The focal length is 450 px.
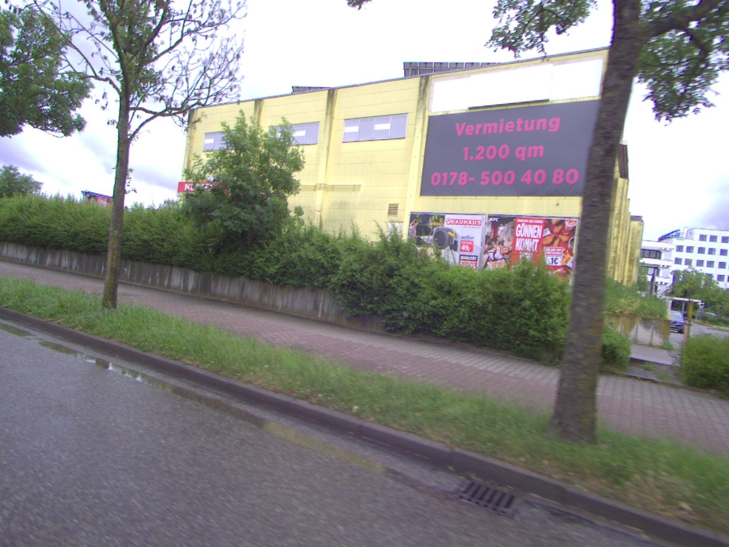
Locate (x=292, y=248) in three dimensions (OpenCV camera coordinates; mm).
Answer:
(-2244, -739, 14036)

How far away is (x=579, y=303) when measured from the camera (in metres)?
4.32

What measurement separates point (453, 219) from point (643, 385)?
1252cm

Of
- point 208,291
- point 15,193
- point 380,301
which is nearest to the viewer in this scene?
point 380,301

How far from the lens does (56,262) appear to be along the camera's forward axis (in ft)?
71.7

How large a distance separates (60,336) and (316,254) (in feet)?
23.3

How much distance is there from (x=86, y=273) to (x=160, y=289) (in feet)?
18.8

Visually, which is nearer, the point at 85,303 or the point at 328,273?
the point at 85,303

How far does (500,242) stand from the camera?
19.0m

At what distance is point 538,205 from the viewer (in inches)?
795

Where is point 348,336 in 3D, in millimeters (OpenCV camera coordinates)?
(-367, 1448, 10774)

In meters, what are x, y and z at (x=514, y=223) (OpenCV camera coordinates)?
(6.29, -2.02, 18.79)

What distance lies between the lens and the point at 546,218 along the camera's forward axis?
18129 millimetres

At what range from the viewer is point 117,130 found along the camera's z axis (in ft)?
28.6

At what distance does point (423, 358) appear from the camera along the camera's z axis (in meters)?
8.95

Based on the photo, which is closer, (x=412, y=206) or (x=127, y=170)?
(x=127, y=170)

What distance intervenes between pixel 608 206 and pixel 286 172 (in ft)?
40.5

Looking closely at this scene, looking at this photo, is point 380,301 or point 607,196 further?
point 380,301

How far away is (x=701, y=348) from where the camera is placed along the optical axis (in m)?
8.93

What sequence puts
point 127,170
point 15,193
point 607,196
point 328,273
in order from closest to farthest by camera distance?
point 607,196, point 127,170, point 328,273, point 15,193

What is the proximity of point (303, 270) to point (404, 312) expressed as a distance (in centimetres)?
377

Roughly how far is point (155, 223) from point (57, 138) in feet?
13.8

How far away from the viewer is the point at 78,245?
20111mm
